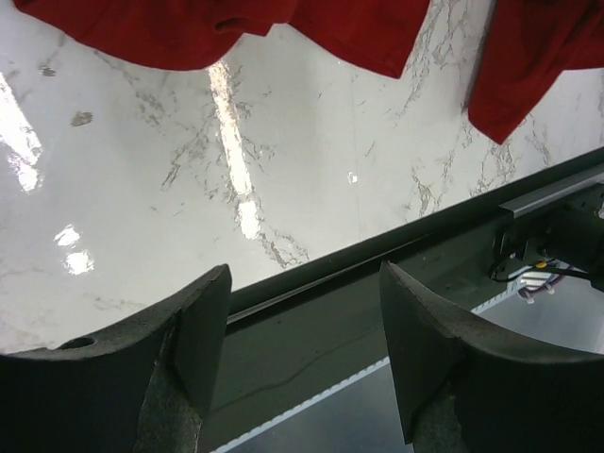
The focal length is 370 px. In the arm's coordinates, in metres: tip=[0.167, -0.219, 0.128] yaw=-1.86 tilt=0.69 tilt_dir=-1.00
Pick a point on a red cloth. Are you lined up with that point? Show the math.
Red cloth: pixel (540, 38)
Spot straight below the gripper: (222, 200)
Gap right in the image ≈ 0.250 m
Gap up in the image ≈ 0.104 m
Image right, in the arm's axes = (cos(yaw), sin(yaw)) = (cos(-1.86), sin(-1.86)) = (-0.285, -0.958)
Image up, in the arm's axes = (-sin(yaw), cos(yaw)) = (0.958, -0.285)
Move = gap right × image right + gap up × image up = 0.250 × (-0.285, -0.958) + 0.104 × (0.958, -0.285) = (0.028, -0.269) m
New position = tip + move = (0.167, -0.219) + (0.028, -0.269) = (0.195, -0.488) m
Length of the move = √(0.028² + (-0.269)²) = 0.270 m
Lined up (within 0.02 m)? 0.270 ≥ 0.02, so no
